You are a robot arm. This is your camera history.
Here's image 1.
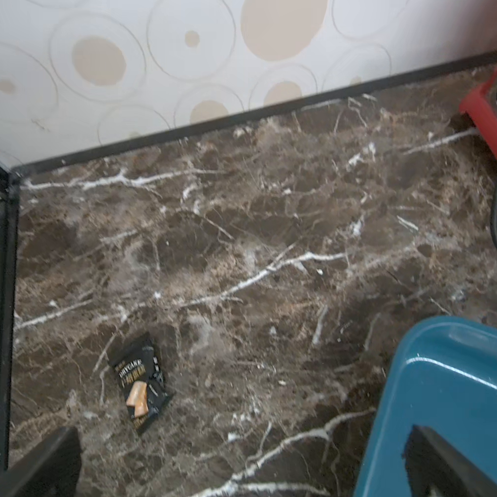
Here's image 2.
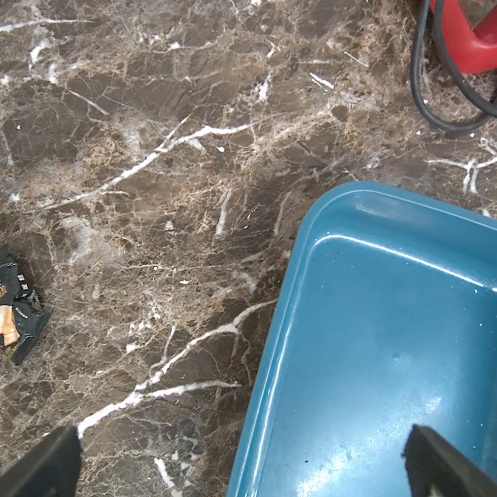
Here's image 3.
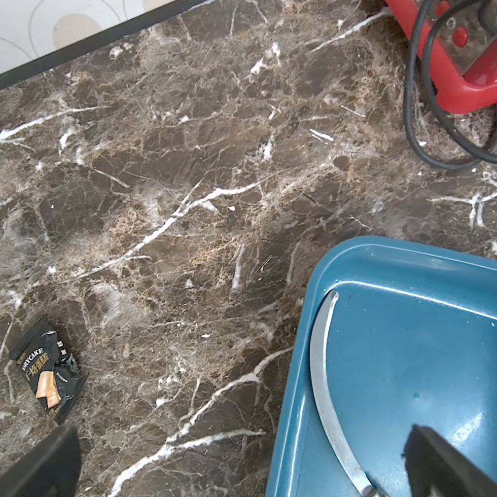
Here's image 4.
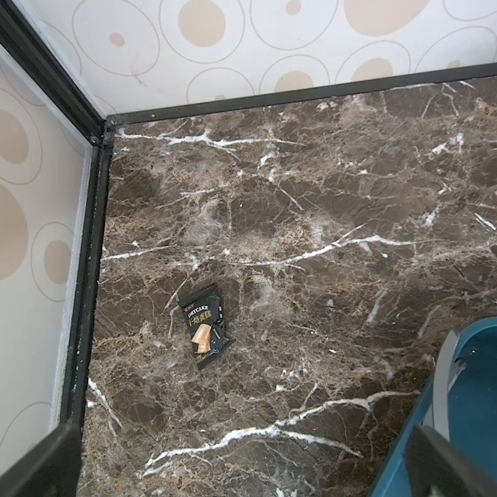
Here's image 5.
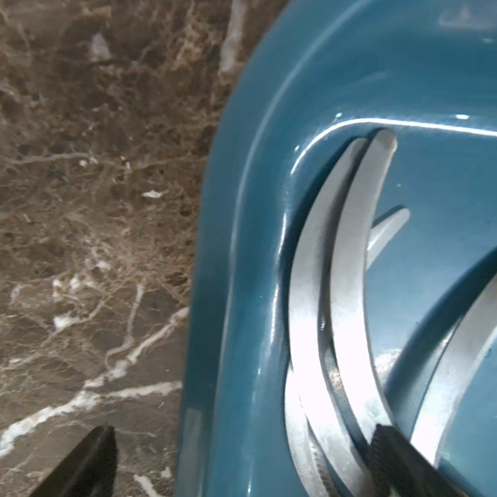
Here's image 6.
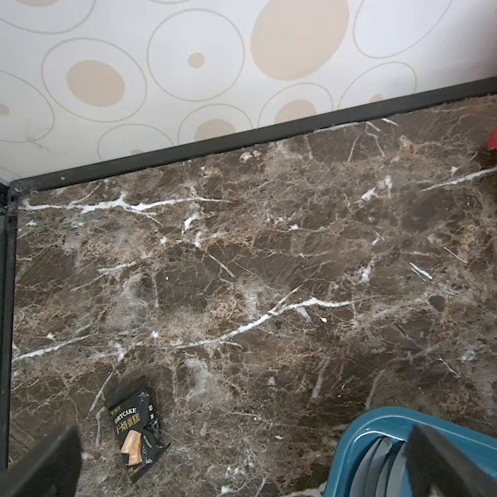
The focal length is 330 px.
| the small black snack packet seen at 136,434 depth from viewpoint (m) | 0.326 |
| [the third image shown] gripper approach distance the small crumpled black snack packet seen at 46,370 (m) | 0.157 |
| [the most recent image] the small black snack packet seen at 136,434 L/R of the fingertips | left |
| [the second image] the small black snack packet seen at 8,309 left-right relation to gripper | left |
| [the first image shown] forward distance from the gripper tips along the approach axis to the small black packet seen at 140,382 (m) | 0.178 |
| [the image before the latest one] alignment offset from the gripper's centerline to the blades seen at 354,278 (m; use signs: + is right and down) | [+0.042, -0.024] |
